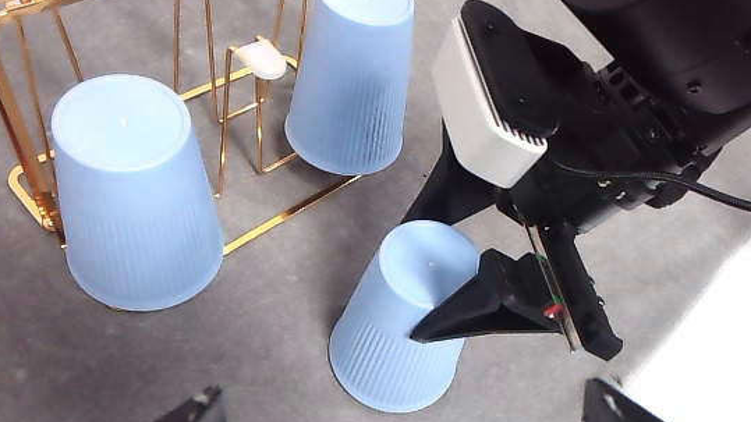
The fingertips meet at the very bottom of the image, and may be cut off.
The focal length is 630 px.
Which horizontal and vertical shift centers the end effector on the white-tipped prong at (261,55)? Roughly is fine.
It needs 0.08 m left and 0.05 m up.

How far apart are the jaw tips and the blue ribbed cup at (350,92)? Roughly is fine.
roughly 0.29 m

Would the gripper still be short of the white-tipped prong at (261,55) after advancing 0.46 m in the direction it points?
No.

